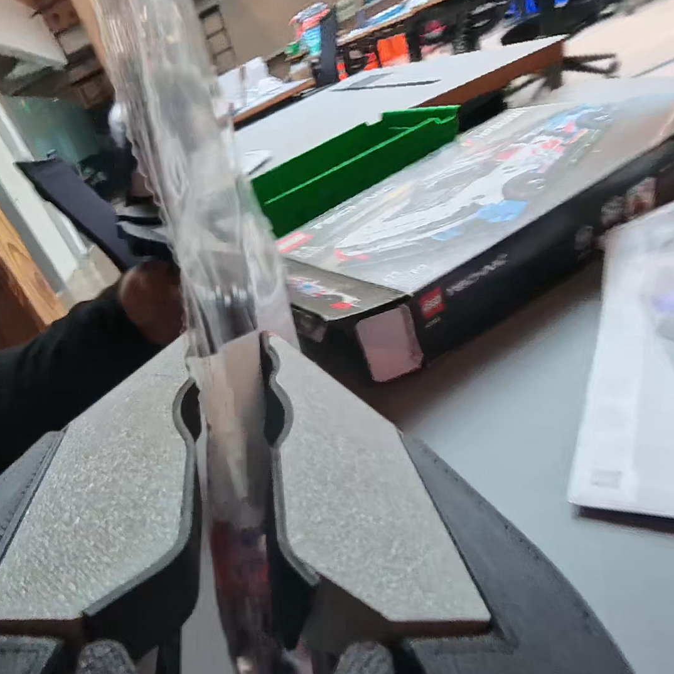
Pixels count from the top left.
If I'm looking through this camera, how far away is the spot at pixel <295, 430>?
9.5 cm
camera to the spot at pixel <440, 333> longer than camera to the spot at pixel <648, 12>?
no
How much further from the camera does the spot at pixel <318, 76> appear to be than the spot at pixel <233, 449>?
365.9 cm
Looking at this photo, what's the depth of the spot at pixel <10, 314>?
97.7 cm
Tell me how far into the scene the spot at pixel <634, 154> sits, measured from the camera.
48.9 cm
